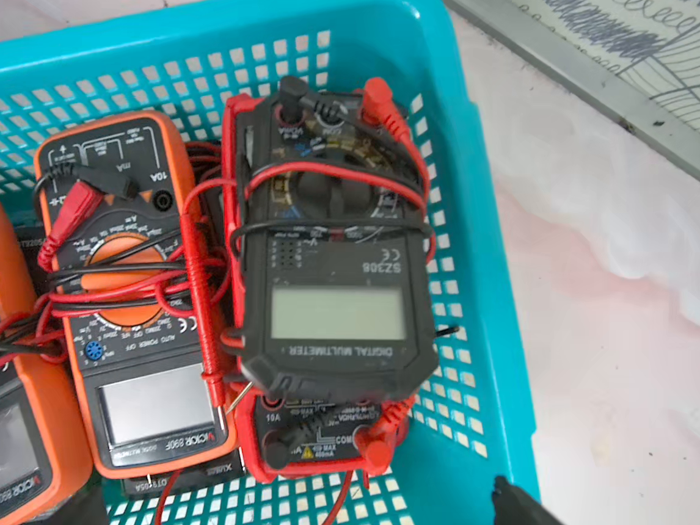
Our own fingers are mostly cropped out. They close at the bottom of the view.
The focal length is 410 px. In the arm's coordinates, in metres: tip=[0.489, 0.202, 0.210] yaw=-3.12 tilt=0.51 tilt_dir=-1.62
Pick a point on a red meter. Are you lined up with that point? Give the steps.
Red meter: pixel (314, 447)
Where the gripper would land: (285, 409)
Error right in the picture ≈ 0.013 m
Error up in the picture ≈ -0.015 m
Picture right, in the arm's axes = (cos(yaw), sin(yaw)) = (cos(-3.12), sin(-3.12)) = (-1.000, -0.022)
Picture up, in the arm's axes = (-sin(yaw), cos(yaw)) = (0.022, -1.000)
Move = error right * picture right + error up * picture up = 0.013 * (-1.000, -0.022) + (-0.015) * (0.022, -1.000) = (-0.013, 0.015) m
New position = tip + move = (0.489, 0.202) + (-0.013, 0.015) = (0.476, 0.217) m
Length of the move = sqrt((-0.013)^2 + 0.015^2) = 0.01985 m
Lined up (within 0.02 m)? 0.01985 < 0.02, so yes
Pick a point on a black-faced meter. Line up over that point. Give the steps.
Black-faced meter: pixel (334, 276)
Where the gripper would land: (285, 409)
Error right in the picture ≈ 0.015 m
Error up in the picture ≈ 0.054 m
Picture right, in the arm's axes = (cos(yaw), sin(yaw)) = (cos(-3.12), sin(-3.12)) = (-1.000, -0.022)
Picture up, in the arm's axes = (-sin(yaw), cos(yaw)) = (0.022, -1.000)
Move = error right * picture right + error up * picture up = 0.015 * (-1.000, -0.022) + 0.054 * (0.022, -1.000) = (-0.014, -0.054) m
New position = tip + move = (0.489, 0.202) + (-0.014, -0.054) = (0.475, 0.148) m
Length of the move = sqrt((-0.014)^2 + (-0.054)^2) = 0.056 m
Lined up already (within 0.02 m)? 0.056 >= 0.02, so no
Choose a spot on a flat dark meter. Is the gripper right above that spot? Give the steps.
Flat dark meter: pixel (180, 482)
Where the gripper would land: (285, 409)
Error right in the picture ≈ -0.062 m
Error up in the picture ≈ -0.060 m
Picture right, in the arm's axes = (cos(yaw), sin(yaw)) = (cos(-3.12), sin(-3.12)) = (-1.000, -0.022)
Picture up, in the arm's axes = (-sin(yaw), cos(yaw)) = (0.022, -1.000)
Move = error right * picture right + error up * picture up = -0.062 * (-1.000, -0.022) + (-0.060) * (0.022, -1.000) = (0.061, 0.061) m
New position = tip + move = (0.489, 0.202) + (0.061, 0.061) = (0.550, 0.263) m
Length of the move = sqrt(0.061^2 + 0.061^2) = 0.086 m
Lined up (within 0.02 m)? 0.086 >= 0.02, so no
